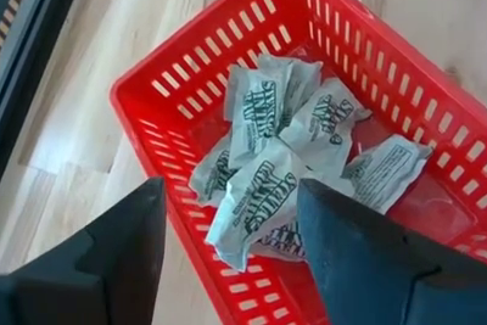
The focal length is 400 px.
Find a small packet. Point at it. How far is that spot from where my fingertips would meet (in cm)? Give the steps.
Where the fingertips would meet: pixel (233, 195), depth ≈ 11.0 cm
Small packet: pixel (384, 169), depth ≈ 16.9 cm
Forward = object depth - fingertip depth = 16.9 - 11.0 = 5.9 cm
Right of the fingertips ≈ 7.1 cm
Down from the fingertips ≈ 0.0 cm
Straight-line distance = √(forward² + right² + down²) = √(5.9² + 7.1² + 0.0²) = 9.2 cm
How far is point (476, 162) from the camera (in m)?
0.14
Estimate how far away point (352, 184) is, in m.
0.17
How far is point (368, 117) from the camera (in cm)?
19.1
